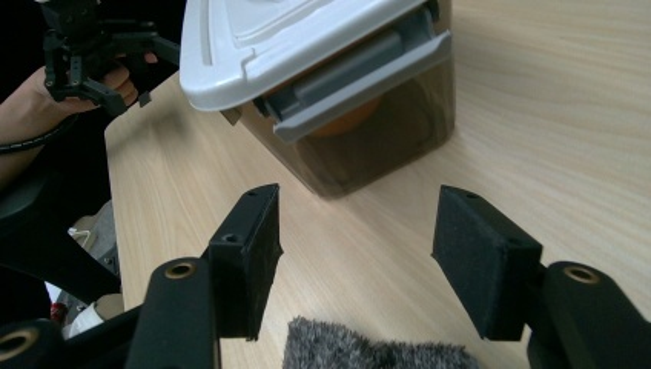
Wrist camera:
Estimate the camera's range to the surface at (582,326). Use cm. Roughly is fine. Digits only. 5
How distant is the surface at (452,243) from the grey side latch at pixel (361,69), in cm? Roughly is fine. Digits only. 10
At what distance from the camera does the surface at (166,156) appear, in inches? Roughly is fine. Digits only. 16
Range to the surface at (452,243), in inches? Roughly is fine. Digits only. 4
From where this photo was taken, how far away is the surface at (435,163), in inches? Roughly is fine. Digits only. 10
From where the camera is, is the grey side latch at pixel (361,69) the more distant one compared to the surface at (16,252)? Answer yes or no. No
